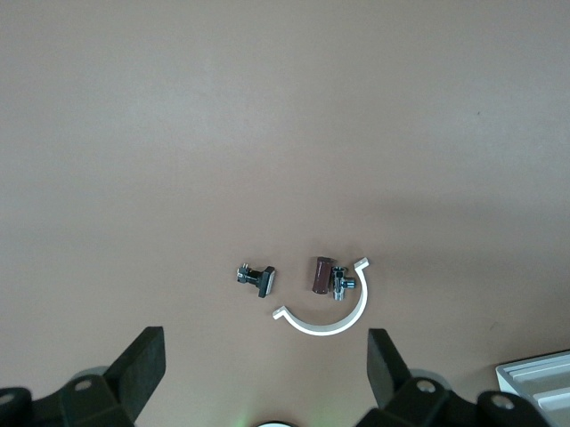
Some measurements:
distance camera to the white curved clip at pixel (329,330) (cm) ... 63.2
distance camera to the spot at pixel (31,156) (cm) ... 61.5
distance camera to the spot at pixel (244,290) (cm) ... 64.2
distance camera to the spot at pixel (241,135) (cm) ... 59.1
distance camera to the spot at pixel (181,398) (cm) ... 69.1
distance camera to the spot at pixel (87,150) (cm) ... 60.9
